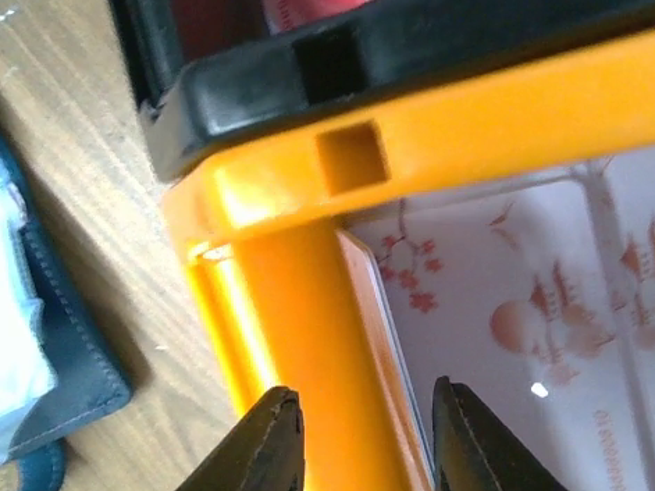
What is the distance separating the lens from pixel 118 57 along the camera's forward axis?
0.151 meters

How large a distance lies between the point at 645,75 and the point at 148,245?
0.141m

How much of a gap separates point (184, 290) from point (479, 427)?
0.351 feet

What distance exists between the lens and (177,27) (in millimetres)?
96

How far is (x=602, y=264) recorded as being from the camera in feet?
0.338

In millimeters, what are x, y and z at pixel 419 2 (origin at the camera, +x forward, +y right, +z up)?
(51, 9, 23)

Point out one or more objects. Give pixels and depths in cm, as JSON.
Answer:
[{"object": "orange tray", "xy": [544, 85], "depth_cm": 4.8}]

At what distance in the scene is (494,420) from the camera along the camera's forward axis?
7.5 centimetres

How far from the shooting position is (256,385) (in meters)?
0.107

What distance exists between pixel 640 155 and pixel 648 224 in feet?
0.044

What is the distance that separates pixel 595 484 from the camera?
0.115 meters

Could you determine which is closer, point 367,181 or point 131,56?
point 367,181

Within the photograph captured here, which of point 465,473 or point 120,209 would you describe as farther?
point 120,209

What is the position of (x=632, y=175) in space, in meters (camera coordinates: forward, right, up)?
(0.097, 0.057, 0.013)

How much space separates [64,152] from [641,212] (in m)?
0.152

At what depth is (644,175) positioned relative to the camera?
0.097 metres

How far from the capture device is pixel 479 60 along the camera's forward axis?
1.99 inches

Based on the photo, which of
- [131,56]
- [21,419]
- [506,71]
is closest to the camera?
[506,71]
